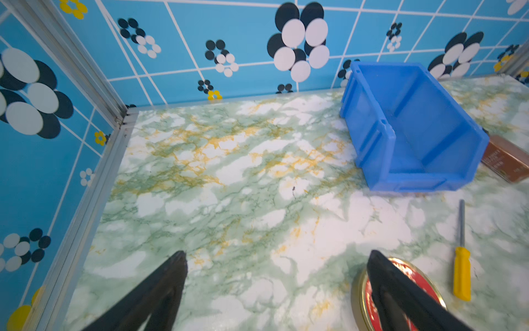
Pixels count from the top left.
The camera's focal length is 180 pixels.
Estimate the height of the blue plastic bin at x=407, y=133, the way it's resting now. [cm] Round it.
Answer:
11
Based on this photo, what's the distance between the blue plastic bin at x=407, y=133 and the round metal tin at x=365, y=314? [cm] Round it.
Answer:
36
